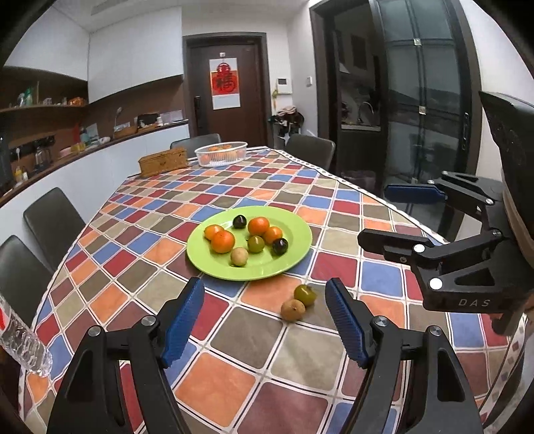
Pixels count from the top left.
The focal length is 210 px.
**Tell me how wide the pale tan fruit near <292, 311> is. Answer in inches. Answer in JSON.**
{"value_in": 1.1}

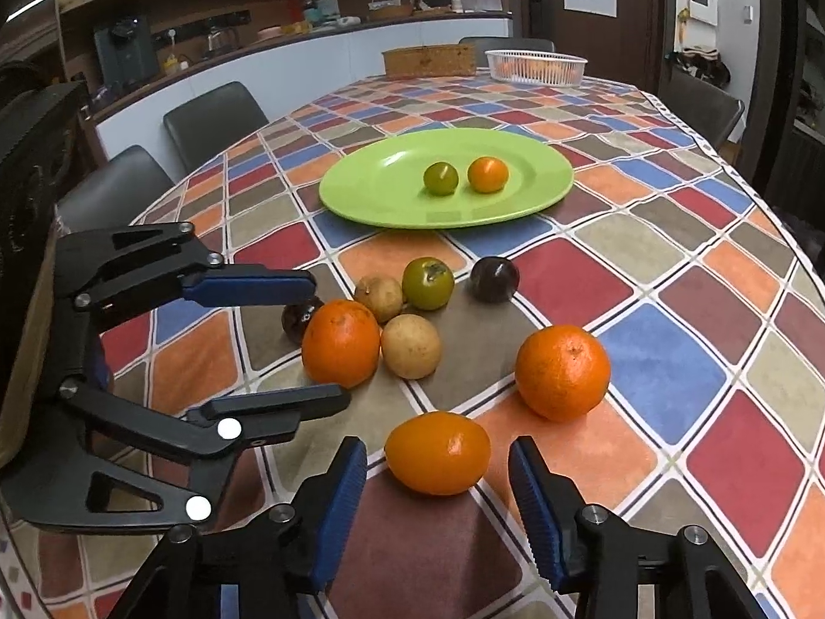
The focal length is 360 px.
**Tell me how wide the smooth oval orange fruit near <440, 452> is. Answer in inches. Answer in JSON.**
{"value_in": 1.5}

